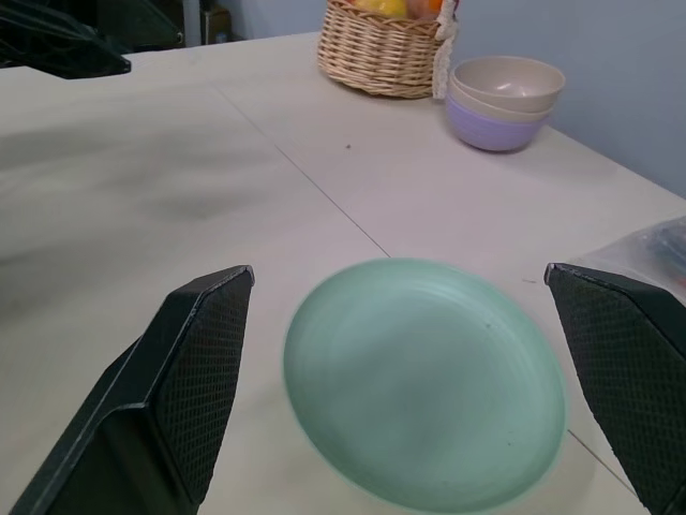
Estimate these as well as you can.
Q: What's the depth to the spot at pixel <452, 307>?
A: It's 13.6 inches away.
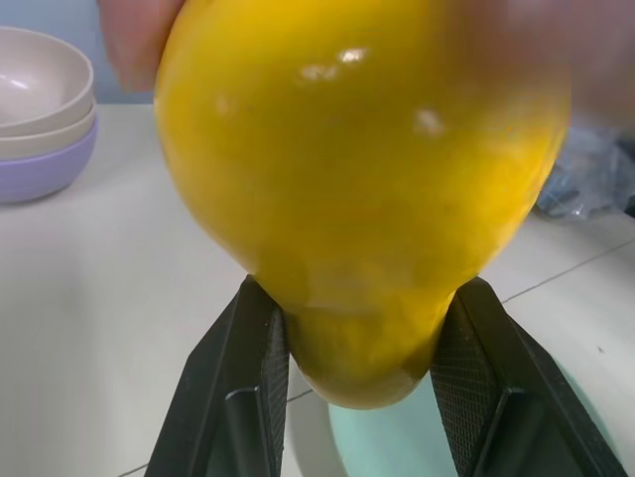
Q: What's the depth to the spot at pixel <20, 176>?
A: It's 11.3 inches away.
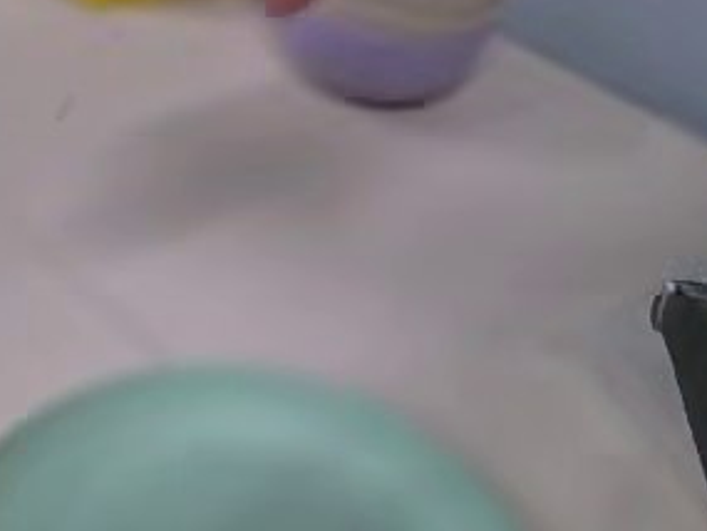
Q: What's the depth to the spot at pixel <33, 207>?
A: It's 17.9 inches away.
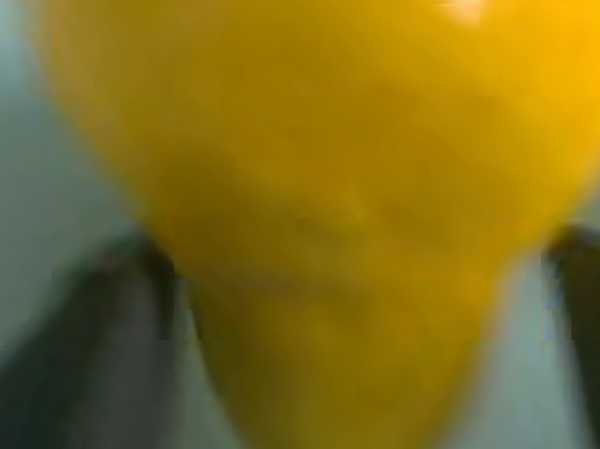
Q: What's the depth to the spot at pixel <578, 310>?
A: It's 3.2 inches away.
